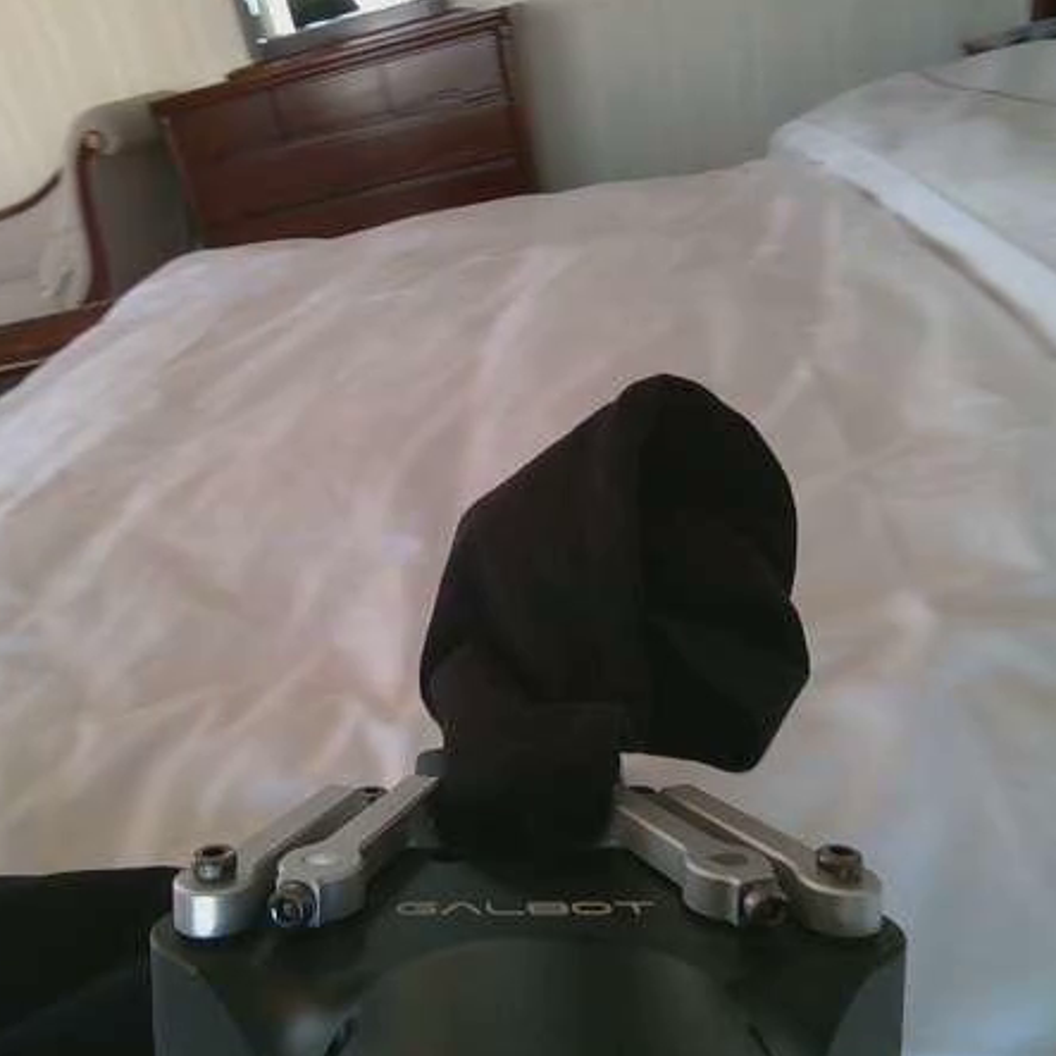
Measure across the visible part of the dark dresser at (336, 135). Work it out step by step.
True size ≈ 109.3 cm
Opposite edges: (181, 170), (518, 95)
Size in the image = √((518 - 181)² + (170 - 95)²) = 345 px
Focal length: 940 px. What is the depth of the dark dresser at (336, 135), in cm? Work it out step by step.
Depth = focal length · true size / size in the image = 940 · 109.3 / 345 = 297.8 cm
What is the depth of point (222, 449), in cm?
79.5
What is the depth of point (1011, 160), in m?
0.775
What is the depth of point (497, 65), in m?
2.717
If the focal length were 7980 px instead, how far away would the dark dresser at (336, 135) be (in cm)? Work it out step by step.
Depth = focal length · true size / size in the image = 7980 · 109.3 / 345 = 2528.2 cm
